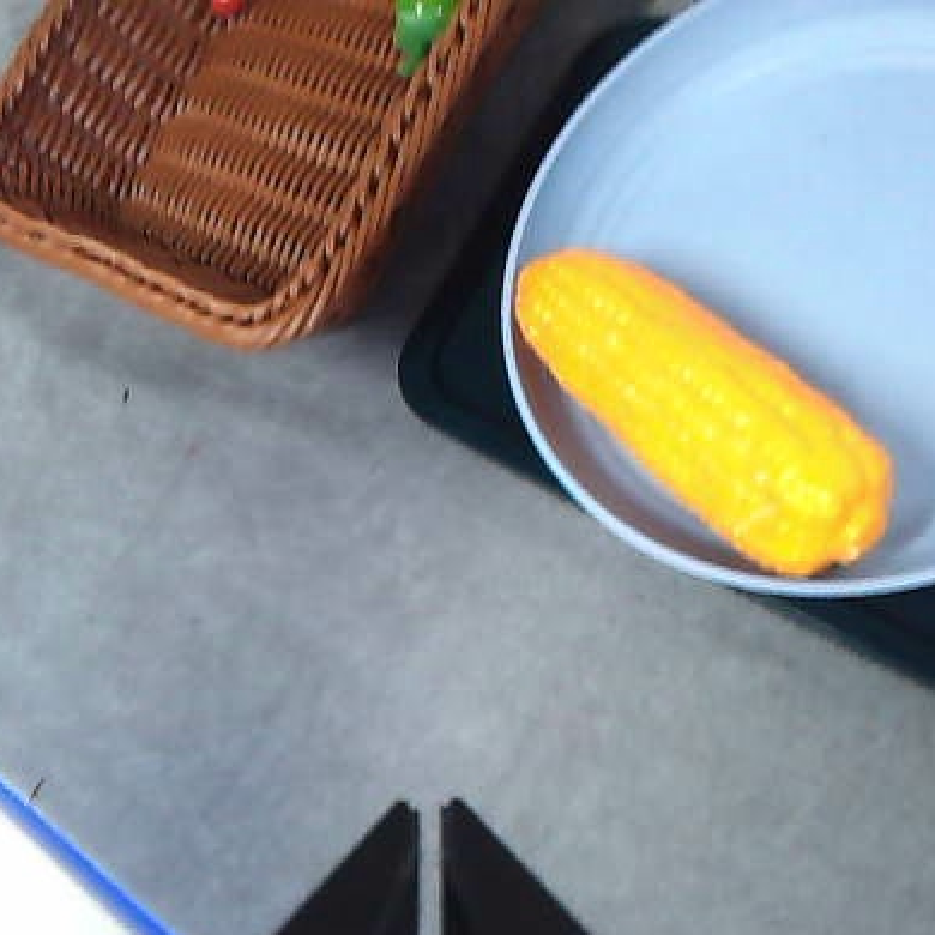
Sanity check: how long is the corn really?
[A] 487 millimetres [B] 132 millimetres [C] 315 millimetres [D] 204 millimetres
B
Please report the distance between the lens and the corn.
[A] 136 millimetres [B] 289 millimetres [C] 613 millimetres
B
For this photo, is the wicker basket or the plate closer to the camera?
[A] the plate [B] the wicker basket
A
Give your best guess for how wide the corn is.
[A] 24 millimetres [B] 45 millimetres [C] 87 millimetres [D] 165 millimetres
B
